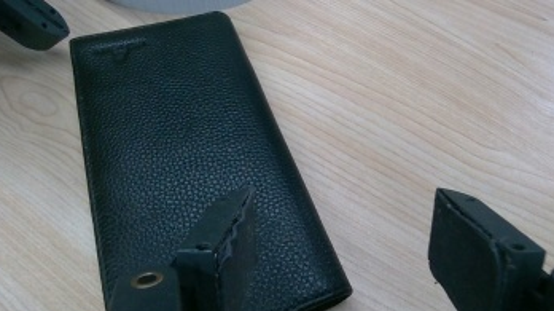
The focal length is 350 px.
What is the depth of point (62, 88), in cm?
19.9
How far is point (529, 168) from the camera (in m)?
0.201
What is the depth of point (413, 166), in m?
0.195
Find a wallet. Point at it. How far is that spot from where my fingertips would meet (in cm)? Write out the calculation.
Where the fingertips would meet: at (342, 211), depth: about 11.2 cm
Wallet: at (182, 139), depth: about 17.0 cm
Forward = object depth - fingertip depth = 17.0 - 11.2 = 5.8 cm
Right of the fingertips: about -7.4 cm
Down from the fingertips: about -3.2 cm
Distance = sqrt(forward^2 + right^2 + down^2) = sqrt(5.8^2 + (-7.4)^2 + (-3.2)^2) = 9.9 cm
